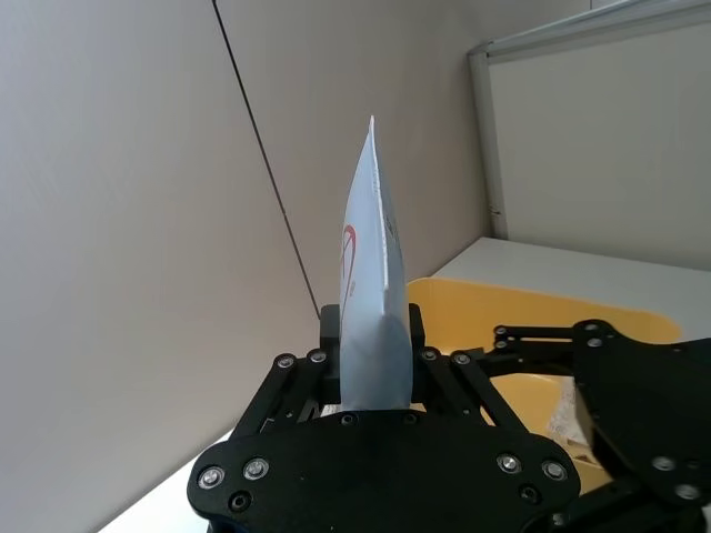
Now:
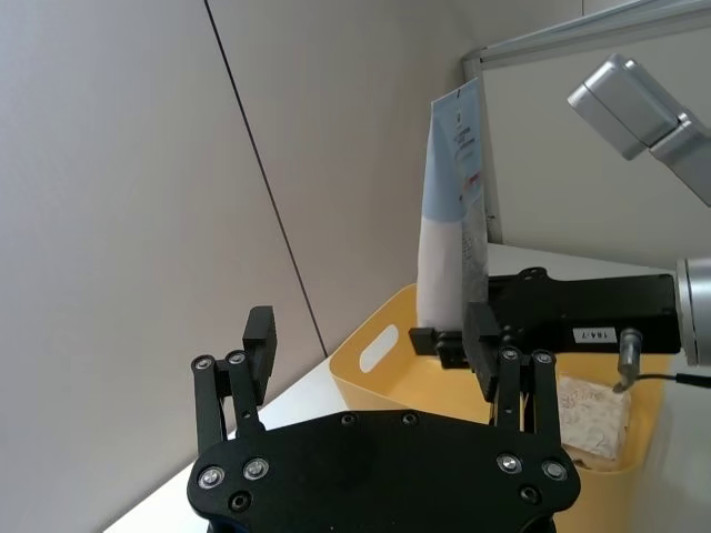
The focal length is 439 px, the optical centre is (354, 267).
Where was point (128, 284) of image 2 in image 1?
[134, 280]
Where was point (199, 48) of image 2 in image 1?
[204, 43]
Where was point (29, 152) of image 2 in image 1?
[35, 148]
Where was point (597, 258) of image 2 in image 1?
[603, 255]
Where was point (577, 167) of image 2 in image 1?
[584, 163]
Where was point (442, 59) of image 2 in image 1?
[449, 53]
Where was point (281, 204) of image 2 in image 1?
[286, 200]
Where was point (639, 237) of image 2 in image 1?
[646, 234]
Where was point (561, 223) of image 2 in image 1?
[567, 220]
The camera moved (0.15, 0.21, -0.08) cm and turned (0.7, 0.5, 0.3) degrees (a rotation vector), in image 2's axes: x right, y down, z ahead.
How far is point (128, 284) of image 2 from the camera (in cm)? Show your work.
In image 1: (134, 280)
Lens distortion: small
Corrected for the turn = (134, 280) rotated by (-0.7, -0.5, -0.3) degrees = (129, 287)
Parallax in y = 287 - 284 = 3 px, too small to triangulate
Depth ≈ 45.8 cm
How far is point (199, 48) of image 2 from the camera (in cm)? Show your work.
In image 1: (204, 43)
Lens distortion: small
Corrected for the turn = (204, 43) rotated by (-0.7, -0.5, -0.3) degrees = (199, 50)
Parallax in y = 50 - 48 = 2 px, too small to triangulate
Depth ≈ 46.0 cm
